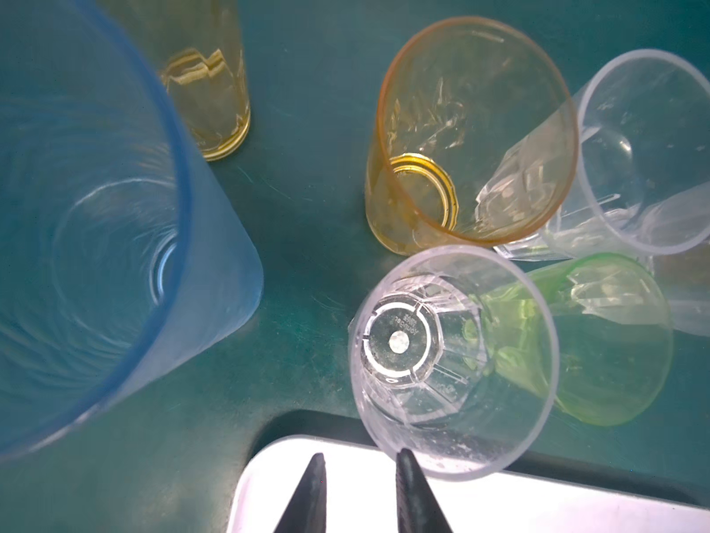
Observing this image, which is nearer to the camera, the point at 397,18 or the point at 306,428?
the point at 306,428

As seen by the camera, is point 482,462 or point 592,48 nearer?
point 482,462

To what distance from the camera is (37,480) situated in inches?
6.33

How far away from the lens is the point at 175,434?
17.3 centimetres

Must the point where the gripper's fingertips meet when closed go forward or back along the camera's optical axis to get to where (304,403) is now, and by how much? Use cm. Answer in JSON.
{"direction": "forward", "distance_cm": 9.5}

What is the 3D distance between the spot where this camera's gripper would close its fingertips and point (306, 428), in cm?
10.6

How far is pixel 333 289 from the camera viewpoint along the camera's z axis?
0.642 feet

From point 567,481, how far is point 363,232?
0.224 meters

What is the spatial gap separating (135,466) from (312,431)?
0.338 ft

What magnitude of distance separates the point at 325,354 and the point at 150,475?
0.395 feet

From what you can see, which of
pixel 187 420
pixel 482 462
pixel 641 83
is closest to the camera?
pixel 482 462

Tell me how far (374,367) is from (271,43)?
0.688ft

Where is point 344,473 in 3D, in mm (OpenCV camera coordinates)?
(-7, 122, 180)

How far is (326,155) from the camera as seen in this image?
0.205 metres

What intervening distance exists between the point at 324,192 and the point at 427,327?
4.30 inches

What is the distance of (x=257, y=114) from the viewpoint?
0.202 metres

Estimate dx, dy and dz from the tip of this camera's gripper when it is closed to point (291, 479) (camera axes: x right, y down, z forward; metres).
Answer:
(-0.039, 0.063, 0.084)

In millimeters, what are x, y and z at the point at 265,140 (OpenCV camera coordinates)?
(-58, -75, 200)

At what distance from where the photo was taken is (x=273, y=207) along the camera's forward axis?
7.73 inches

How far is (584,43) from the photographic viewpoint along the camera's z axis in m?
0.243

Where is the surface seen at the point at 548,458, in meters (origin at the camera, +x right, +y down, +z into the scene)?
(0.140, 0.129, 0.203)

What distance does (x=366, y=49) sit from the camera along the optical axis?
217 mm

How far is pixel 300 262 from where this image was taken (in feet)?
0.639

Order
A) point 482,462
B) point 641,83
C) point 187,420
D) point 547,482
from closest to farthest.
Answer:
point 482,462 → point 641,83 → point 187,420 → point 547,482

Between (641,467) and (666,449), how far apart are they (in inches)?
1.02

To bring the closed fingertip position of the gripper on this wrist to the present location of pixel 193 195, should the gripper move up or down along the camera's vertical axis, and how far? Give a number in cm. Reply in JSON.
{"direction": "up", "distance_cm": 7.0}

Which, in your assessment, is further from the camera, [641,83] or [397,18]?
[397,18]
